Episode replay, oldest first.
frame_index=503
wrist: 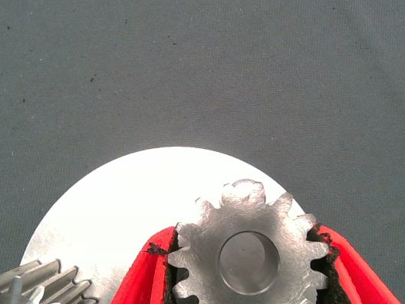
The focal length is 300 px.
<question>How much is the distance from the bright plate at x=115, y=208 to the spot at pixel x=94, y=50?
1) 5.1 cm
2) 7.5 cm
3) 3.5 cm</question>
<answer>2) 7.5 cm</answer>
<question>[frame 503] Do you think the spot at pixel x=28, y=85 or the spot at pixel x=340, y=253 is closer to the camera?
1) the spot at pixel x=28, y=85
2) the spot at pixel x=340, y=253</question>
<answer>2) the spot at pixel x=340, y=253</answer>
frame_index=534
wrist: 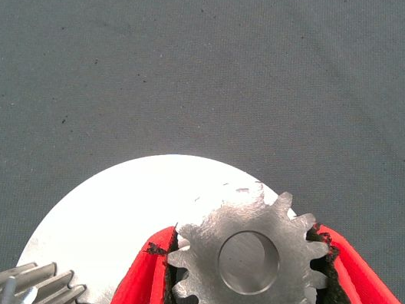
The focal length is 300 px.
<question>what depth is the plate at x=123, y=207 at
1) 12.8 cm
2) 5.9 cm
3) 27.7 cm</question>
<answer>1) 12.8 cm</answer>
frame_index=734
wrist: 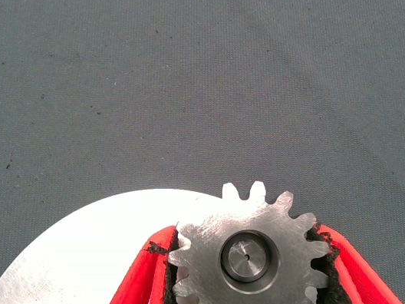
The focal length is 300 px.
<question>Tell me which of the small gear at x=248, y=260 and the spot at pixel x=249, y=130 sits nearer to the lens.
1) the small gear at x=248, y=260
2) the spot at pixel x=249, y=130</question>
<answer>1) the small gear at x=248, y=260</answer>
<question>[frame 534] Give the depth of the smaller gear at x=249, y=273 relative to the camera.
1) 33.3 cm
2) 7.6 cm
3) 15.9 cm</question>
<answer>2) 7.6 cm</answer>
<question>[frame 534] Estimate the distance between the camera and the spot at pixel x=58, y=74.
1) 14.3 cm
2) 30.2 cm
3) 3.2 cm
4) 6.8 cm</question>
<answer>1) 14.3 cm</answer>
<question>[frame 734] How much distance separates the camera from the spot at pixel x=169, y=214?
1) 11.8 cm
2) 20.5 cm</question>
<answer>1) 11.8 cm</answer>
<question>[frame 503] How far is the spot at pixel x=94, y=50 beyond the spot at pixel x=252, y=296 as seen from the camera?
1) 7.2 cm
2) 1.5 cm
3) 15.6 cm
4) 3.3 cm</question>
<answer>1) 7.2 cm</answer>
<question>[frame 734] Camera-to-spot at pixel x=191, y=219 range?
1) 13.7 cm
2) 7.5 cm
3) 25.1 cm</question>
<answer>2) 7.5 cm</answer>
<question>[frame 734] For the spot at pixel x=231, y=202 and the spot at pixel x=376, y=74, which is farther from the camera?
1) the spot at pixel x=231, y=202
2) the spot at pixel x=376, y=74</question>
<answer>2) the spot at pixel x=376, y=74</answer>
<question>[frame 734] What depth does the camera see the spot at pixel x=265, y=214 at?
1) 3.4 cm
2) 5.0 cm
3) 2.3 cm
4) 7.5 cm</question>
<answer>4) 7.5 cm</answer>
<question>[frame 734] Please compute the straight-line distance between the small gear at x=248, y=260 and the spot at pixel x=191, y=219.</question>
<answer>1.9 cm</answer>
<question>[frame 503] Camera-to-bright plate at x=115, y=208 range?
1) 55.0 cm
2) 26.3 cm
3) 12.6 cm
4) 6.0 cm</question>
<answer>3) 12.6 cm</answer>
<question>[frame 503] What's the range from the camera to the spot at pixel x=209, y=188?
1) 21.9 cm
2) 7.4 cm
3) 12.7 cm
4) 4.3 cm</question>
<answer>3) 12.7 cm</answer>
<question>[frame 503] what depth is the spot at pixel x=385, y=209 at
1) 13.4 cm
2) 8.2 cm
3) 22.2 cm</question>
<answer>1) 13.4 cm</answer>
